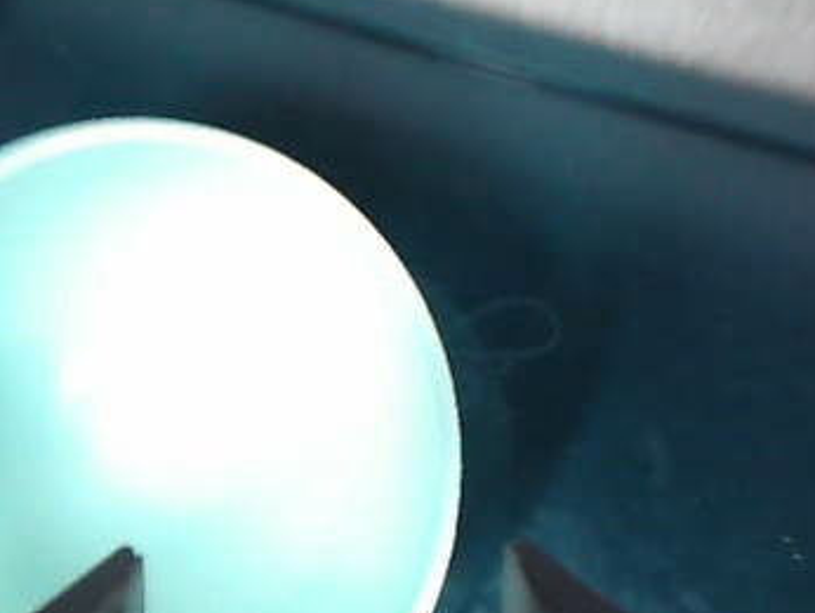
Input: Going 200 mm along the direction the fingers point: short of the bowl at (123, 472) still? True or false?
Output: False
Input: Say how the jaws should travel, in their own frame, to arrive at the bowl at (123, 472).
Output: Left: 45 mm; down: 46 mm; forward: 107 mm
